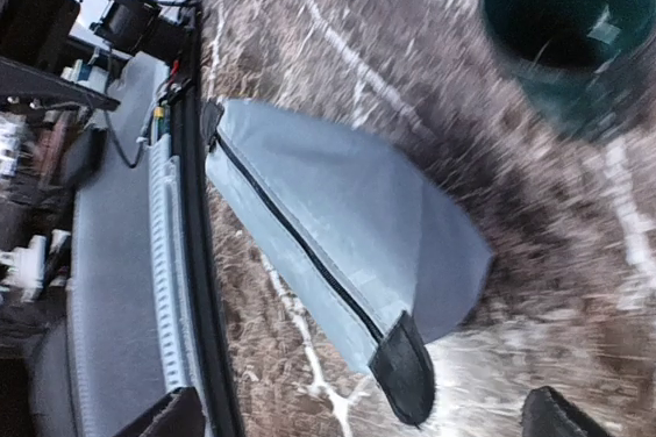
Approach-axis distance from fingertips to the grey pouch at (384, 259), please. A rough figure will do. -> approx. 7 cm
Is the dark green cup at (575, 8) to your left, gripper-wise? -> no
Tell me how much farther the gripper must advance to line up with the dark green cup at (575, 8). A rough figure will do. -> approx. 16 cm
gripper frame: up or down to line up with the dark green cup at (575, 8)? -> up
